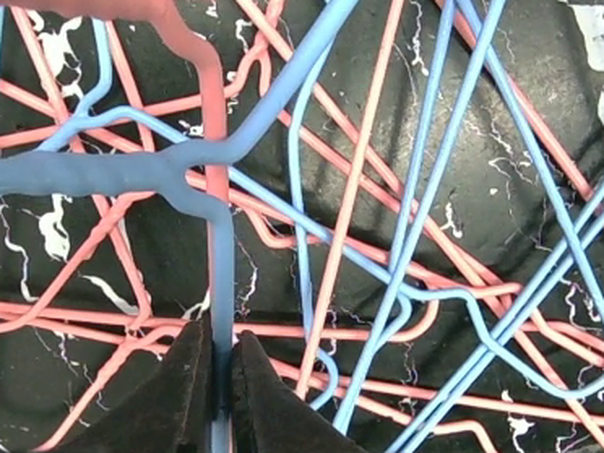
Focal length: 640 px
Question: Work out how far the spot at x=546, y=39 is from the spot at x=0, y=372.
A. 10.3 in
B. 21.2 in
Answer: A

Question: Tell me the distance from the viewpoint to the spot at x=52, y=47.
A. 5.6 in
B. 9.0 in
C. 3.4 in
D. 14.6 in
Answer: B

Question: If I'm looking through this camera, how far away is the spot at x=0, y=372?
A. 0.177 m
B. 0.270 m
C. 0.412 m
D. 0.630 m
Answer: B

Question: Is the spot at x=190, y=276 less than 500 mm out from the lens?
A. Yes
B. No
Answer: A

